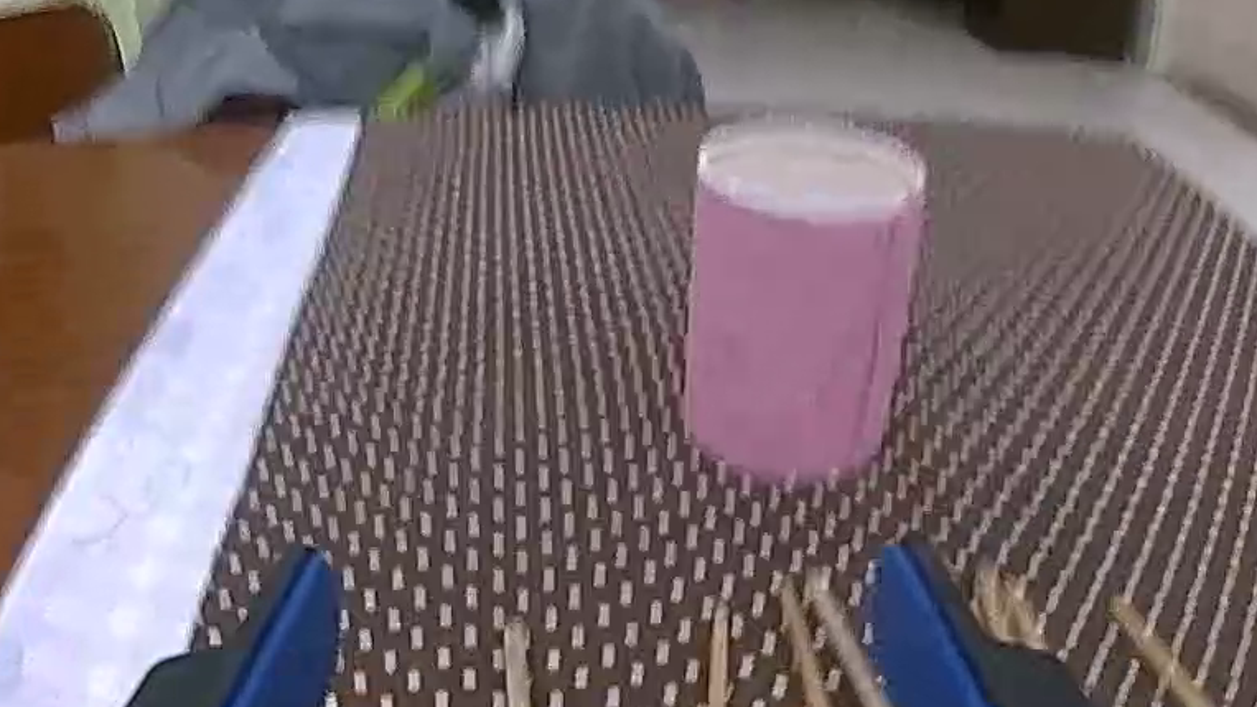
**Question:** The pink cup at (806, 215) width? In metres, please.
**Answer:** 0.076 metres

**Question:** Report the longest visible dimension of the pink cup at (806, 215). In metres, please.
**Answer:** 0.131 metres

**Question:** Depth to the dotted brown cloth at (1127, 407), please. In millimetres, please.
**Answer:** 396 millimetres

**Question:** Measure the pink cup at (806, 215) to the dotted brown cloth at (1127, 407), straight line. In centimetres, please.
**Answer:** 20.1 centimetres

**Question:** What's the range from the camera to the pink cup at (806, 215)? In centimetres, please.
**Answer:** 30.7 centimetres

